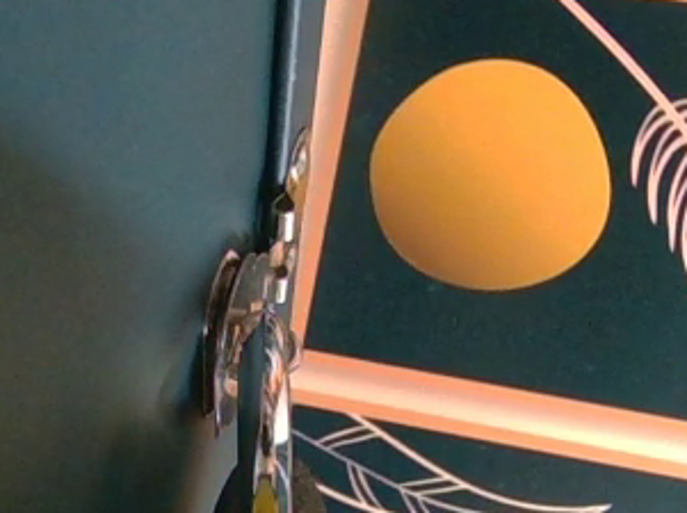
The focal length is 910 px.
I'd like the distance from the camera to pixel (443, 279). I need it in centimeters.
About 69.4 centimeters.
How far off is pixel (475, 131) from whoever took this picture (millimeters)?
About 711 millimeters.
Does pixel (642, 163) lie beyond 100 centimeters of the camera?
No.
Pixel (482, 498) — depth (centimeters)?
About 66.8 centimeters.
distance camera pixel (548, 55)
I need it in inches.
About 28.3 inches.
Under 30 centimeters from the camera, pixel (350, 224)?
No.
